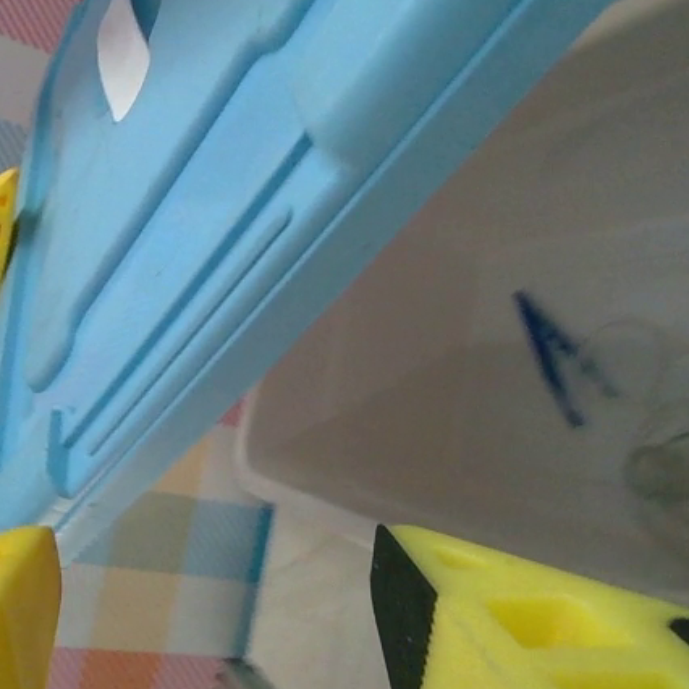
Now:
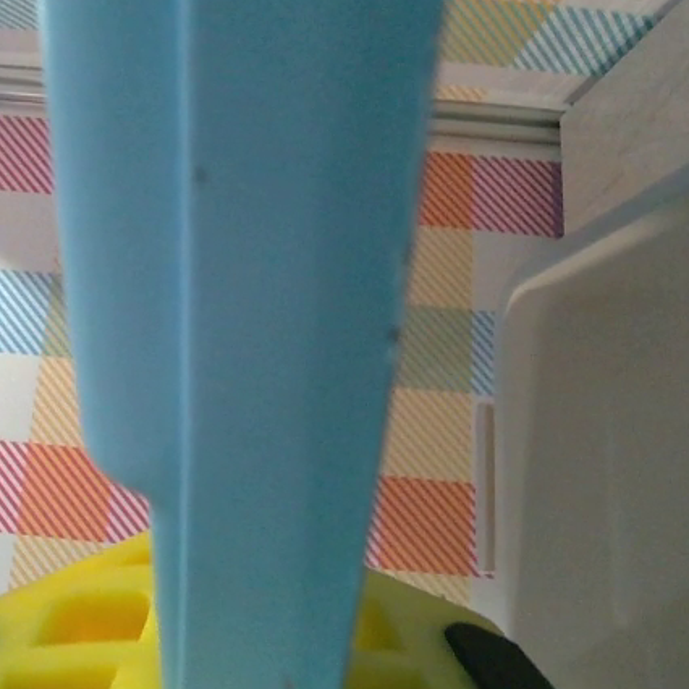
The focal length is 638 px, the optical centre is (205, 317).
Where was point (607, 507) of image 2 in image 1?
[332, 337]
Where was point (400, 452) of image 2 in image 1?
hidden
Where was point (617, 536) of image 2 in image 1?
[334, 358]
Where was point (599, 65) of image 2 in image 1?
hidden
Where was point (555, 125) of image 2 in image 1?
hidden
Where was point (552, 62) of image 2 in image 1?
hidden
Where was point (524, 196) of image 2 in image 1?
hidden
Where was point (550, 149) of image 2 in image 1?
hidden
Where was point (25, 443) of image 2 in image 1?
out of view
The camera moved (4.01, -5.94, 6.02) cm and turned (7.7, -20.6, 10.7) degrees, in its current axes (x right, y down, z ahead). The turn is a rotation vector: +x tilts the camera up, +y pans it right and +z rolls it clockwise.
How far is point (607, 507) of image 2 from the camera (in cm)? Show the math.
Same point in image 1: (332, 337)
Lens distortion: small
Corrected for the turn = (332, 337) rotated by (-7.7, 20.6, -10.7) degrees = (614, 382)
Shift in y = 382 - 507 = -125 px
Pixels from centre = 382 - 317 = 65 px
Depth = (focal length * move down - pixels from centre * move ahead) / shift = (638 * (-5.94) - 65 * 6.02) / (-125) = (-3789.72 - 391.3) / (-125) = -4181.02 / (-125) = 33.4 cm
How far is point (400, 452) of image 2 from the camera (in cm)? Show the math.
Same point in image 1: hidden, so can't triangulate
Depth ~ 62.2 cm
